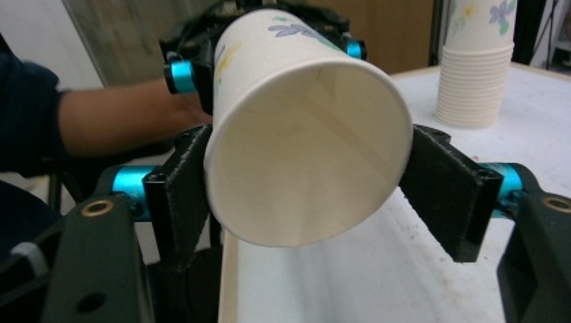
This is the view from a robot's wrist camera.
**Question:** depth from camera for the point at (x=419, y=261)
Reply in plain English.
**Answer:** Roughly 21.5 centimeters.

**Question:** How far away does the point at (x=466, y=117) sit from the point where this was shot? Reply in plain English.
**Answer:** Estimated at 36.3 centimeters.

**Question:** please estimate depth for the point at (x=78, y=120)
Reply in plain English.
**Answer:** 33.9 centimeters or so.

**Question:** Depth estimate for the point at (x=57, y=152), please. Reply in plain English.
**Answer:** It's 35.1 centimeters away.

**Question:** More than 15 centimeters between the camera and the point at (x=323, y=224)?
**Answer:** nope

